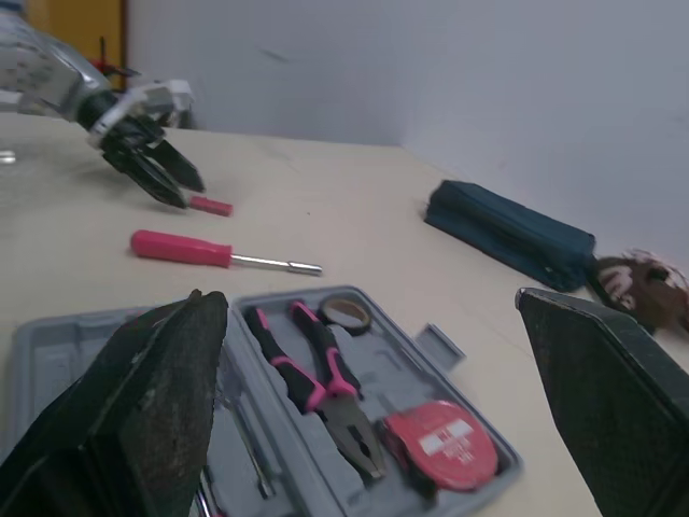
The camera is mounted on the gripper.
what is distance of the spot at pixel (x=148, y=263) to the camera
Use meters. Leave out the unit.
0.367
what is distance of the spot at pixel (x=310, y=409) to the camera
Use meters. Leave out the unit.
0.253
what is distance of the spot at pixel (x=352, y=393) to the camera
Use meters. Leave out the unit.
0.267
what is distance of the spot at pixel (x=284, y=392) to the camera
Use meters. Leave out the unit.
0.257
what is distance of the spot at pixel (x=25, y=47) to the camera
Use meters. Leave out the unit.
0.389
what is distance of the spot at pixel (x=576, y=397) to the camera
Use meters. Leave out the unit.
0.077
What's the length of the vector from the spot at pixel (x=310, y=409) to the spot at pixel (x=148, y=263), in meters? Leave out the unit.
0.206
